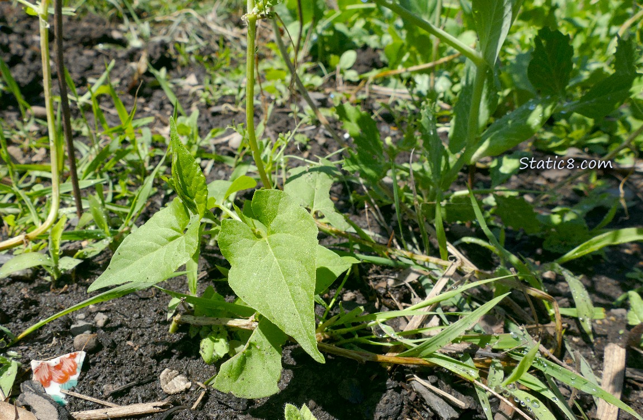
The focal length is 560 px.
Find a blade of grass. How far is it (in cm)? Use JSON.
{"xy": [453, 330], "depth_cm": 22.0}
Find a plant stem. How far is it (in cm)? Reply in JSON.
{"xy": [252, 94], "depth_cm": 22.5}
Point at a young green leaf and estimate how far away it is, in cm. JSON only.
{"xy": [277, 265], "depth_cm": 19.7}
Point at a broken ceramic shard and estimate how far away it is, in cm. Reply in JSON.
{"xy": [58, 373], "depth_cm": 22.2}
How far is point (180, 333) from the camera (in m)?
0.242
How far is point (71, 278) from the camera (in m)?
0.261
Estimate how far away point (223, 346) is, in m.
0.231
